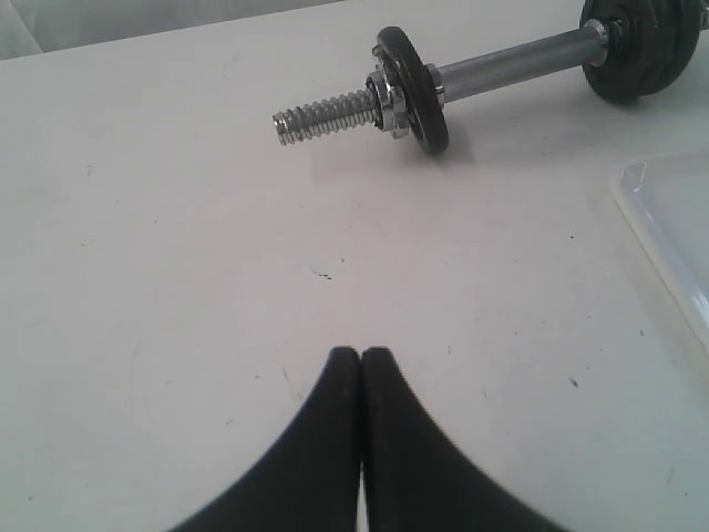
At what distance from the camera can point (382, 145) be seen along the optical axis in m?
0.43

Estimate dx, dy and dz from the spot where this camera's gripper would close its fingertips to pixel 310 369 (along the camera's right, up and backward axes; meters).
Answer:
(-0.023, -0.034, -0.160)

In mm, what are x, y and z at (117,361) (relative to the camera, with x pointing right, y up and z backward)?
(-130, -67, -304)

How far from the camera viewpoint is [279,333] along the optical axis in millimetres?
301

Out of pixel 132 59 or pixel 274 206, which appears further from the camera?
pixel 132 59

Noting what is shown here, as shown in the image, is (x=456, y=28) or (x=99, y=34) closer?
(x=456, y=28)

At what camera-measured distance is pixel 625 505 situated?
20.9 cm

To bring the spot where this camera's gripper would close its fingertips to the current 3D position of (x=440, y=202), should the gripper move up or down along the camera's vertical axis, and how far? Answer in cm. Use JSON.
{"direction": "up", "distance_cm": 5.8}

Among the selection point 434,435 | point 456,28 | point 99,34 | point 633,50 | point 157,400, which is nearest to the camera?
point 434,435

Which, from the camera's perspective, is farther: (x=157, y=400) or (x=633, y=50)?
(x=633, y=50)

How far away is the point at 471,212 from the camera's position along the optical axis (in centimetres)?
35.3

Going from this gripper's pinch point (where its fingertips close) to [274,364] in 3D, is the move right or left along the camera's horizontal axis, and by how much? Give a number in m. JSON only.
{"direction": "left", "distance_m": 0.043}

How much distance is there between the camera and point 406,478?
7.0 centimetres

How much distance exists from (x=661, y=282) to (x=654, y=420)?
0.08 m

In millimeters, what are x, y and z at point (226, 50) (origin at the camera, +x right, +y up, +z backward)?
(-144, 218, -628)

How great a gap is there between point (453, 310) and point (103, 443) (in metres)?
0.19

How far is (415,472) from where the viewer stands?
0.235 ft

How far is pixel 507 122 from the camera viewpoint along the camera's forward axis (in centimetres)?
42.5

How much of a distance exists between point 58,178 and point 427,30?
381 millimetres

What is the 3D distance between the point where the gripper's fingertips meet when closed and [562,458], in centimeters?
14.8

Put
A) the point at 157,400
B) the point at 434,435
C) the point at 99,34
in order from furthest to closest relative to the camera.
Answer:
the point at 99,34 → the point at 157,400 → the point at 434,435

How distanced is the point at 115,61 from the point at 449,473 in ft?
2.30

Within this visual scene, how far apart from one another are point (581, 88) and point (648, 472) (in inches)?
12.55

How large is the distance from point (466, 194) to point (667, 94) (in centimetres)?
18.6

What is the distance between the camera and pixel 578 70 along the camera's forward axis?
0.46 meters

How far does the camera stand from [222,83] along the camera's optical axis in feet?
1.85

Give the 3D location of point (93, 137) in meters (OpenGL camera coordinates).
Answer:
(-0.243, 0.097, -0.517)
